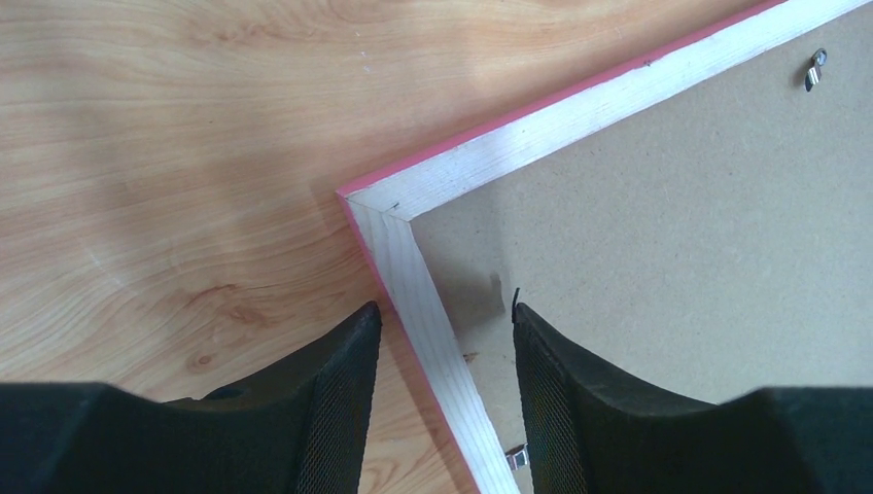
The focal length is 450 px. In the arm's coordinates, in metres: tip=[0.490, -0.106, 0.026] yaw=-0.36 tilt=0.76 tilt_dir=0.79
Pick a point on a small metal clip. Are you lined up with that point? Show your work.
Small metal clip: pixel (813, 74)
Going straight down, the gripper lands at: (442, 306)
Gap right in the image: about 0.160 m
Gap up in the image: about 0.085 m
Image right, in the arm's axes = (cos(yaw), sin(yaw)) = (cos(-0.36), sin(-0.36)) = (0.936, -0.352)
Image up, in the arm's axes = (-sin(yaw), cos(yaw)) = (0.352, 0.936)
Move = gap right * image right + gap up * image up = 0.160 * (0.936, -0.352) + 0.085 * (0.352, 0.936) = (0.180, 0.023) m
Target = tip + move = (0.490, -0.106) + (0.180, 0.023) = (0.670, -0.083) m
Distance to move = sqrt(0.180^2 + 0.023^2) = 0.181 m
Lined up (within 0.02 m)? 0.181 >= 0.02, so no
